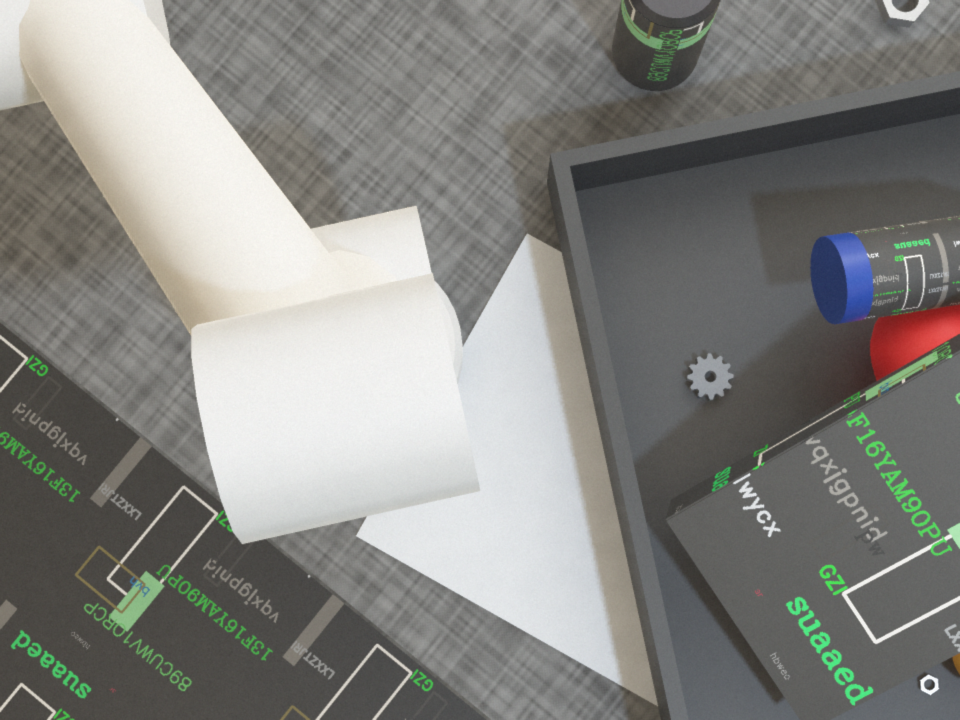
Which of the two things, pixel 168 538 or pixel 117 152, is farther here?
pixel 168 538

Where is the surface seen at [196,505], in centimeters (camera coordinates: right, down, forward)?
(-29.0, 14.9, 186.9)

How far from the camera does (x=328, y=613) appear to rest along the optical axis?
6.083ft

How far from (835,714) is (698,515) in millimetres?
136

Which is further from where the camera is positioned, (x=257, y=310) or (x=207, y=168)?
(x=207, y=168)

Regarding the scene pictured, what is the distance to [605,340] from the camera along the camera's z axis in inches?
39.97

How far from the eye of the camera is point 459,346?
1.059 metres

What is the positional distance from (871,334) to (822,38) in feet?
0.606

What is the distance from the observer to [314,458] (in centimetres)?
65.8

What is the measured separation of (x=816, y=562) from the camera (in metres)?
0.990

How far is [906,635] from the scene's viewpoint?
0.991m

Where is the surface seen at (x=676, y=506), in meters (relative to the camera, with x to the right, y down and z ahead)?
(0.109, 0.081, 1.011)

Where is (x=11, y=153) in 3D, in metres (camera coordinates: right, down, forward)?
(-0.285, -0.126, 1.111)

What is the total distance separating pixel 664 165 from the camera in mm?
1078

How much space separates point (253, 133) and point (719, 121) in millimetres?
285

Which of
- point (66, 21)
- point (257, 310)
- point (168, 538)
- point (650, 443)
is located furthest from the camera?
point (168, 538)

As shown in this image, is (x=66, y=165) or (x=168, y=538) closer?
(x=66, y=165)

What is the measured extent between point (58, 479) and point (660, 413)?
37.88 inches

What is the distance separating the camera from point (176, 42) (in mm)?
1119

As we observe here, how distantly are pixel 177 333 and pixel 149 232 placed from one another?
1.094 feet

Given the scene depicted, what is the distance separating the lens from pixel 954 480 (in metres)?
0.964

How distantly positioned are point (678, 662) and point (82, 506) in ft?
3.154

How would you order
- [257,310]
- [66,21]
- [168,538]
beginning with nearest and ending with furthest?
[257,310]
[66,21]
[168,538]
